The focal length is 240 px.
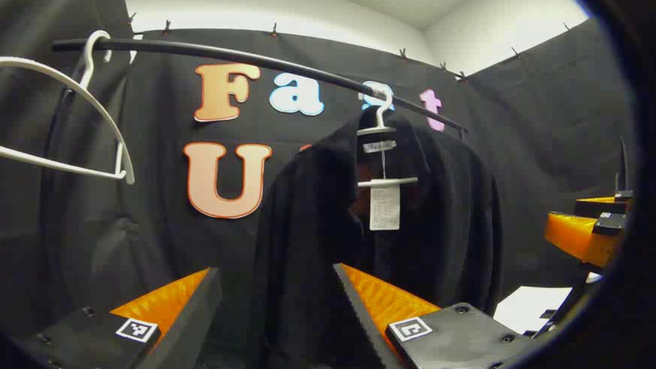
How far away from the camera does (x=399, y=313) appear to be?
3.86 inches

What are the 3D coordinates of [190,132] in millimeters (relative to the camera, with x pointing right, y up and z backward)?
(-536, 229, -812)

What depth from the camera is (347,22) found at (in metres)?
1.533

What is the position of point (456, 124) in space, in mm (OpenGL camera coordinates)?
(420, 198, -667)

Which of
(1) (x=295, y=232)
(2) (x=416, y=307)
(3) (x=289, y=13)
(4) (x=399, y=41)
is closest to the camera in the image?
(2) (x=416, y=307)

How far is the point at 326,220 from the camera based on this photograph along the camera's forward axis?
36.3cm

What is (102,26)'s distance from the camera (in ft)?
1.182

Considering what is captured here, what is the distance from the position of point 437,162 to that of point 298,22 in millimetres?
1697

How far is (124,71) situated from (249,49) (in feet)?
2.031

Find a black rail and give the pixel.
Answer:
(247,59)

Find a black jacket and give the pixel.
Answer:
(314, 240)

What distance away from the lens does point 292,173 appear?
39.1cm

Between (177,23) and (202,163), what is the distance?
0.936 metres

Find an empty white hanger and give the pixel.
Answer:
(22, 112)

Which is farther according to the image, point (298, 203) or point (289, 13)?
point (289, 13)

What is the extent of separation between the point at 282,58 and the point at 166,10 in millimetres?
1071

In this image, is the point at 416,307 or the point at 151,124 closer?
the point at 416,307

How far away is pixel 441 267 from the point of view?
31.8 cm

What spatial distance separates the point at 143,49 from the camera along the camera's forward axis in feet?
0.588

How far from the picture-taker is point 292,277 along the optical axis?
34.9 cm
